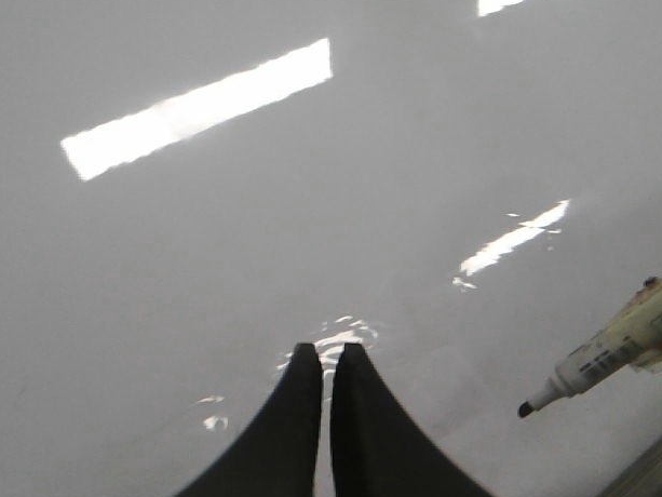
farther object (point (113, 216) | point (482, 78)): Point (482, 78)
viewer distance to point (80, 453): 25.3 cm
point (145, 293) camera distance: 28.2 cm
